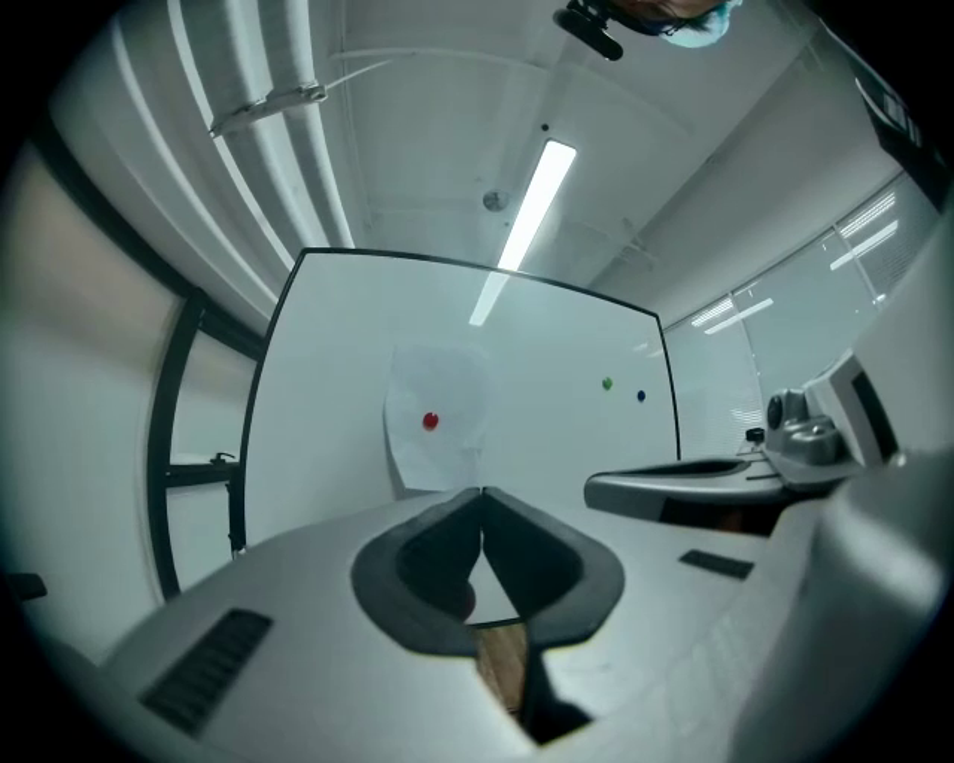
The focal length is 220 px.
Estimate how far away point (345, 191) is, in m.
1.21
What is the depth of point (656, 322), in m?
0.68
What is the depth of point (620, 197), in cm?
136.8
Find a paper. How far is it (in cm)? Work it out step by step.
Location: (437, 434)
Edge pixels: (385, 416), (486, 416)
Size in the image = 486 - 385 = 101 px
Physical size ≈ 20.3 cm
Distance = focal length * physical size / size in the image = 220 * 20.3 / 101 = 44.2 cm
